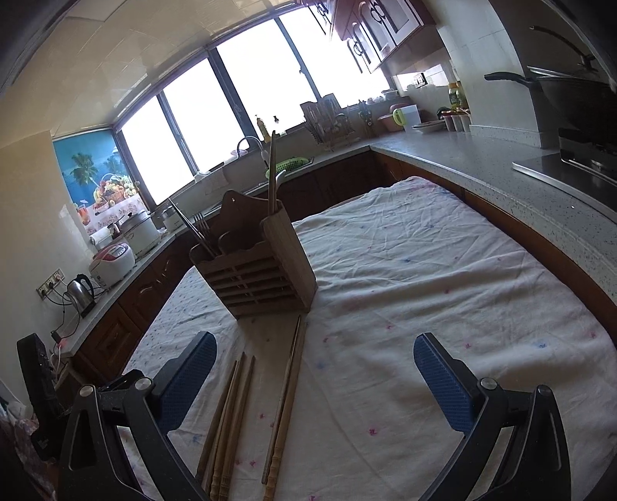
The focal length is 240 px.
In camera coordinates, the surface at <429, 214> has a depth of 401 millimeters.
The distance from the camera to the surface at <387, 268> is 327 millimeters.
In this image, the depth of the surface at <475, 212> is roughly 347 millimeters.
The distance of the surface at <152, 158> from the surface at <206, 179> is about 821 millimeters.
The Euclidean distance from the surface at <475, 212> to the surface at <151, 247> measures 1853 millimeters.
